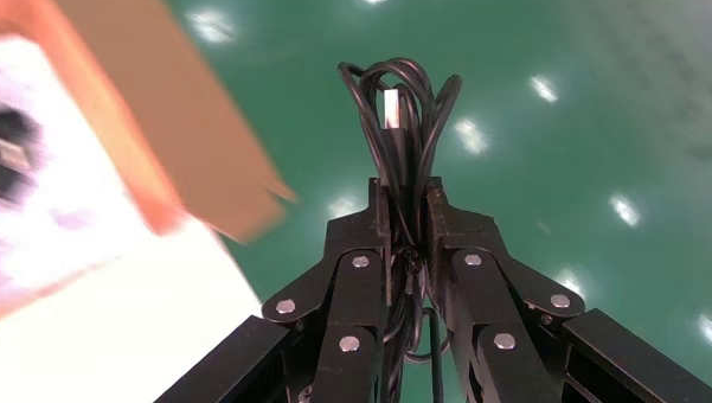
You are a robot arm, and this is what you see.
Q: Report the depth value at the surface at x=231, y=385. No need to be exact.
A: Measured from the camera, the surface at x=231, y=385 is 8 centimetres away.
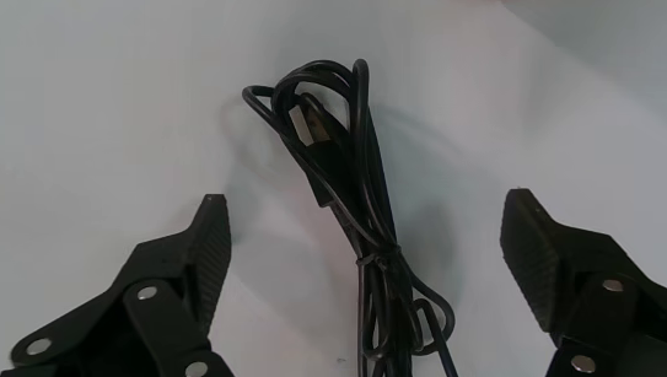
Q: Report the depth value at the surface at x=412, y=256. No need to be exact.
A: Measured from the camera, the surface at x=412, y=256 is 18 centimetres away.
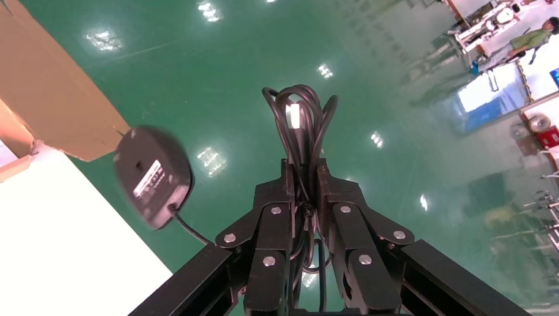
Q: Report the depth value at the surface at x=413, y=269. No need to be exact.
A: Measured from the camera, the surface at x=413, y=269 is 9 centimetres away.
